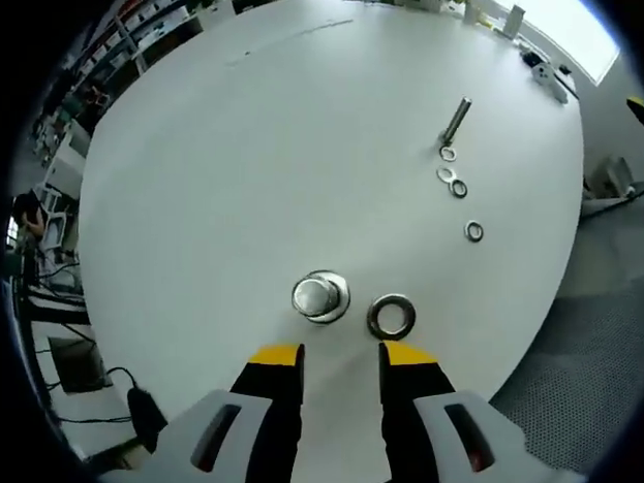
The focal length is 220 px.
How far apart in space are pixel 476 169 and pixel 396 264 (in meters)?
0.133

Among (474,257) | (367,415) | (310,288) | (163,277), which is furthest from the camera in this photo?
(163,277)

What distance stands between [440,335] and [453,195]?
0.120 m

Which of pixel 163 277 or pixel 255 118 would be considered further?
pixel 255 118

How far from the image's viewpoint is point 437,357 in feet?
0.439

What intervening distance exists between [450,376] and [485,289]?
0.078 metres

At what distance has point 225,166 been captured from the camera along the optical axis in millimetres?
198

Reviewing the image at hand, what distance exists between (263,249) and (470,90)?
1.140 feet

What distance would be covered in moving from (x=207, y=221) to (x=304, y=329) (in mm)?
130

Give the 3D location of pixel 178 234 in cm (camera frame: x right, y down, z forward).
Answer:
(-14.4, -0.8, 18.5)

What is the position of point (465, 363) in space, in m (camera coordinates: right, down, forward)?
(0.114, 0.099, 0.128)

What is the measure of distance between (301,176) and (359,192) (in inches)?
2.04

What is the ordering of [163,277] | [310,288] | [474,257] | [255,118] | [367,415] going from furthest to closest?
[255,118]
[163,277]
[474,257]
[367,415]
[310,288]

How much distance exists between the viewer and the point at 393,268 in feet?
0.513

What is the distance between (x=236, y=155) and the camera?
201mm

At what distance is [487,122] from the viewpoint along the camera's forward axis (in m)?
0.187

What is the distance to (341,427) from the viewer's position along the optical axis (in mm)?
126

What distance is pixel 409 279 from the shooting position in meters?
0.153

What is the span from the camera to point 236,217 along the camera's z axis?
18.1 cm

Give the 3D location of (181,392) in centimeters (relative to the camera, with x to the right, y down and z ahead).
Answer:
(-14.3, 14.6, 14.3)

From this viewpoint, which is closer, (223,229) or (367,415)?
(367,415)

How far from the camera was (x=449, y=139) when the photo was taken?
174 millimetres

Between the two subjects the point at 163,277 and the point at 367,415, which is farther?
the point at 163,277
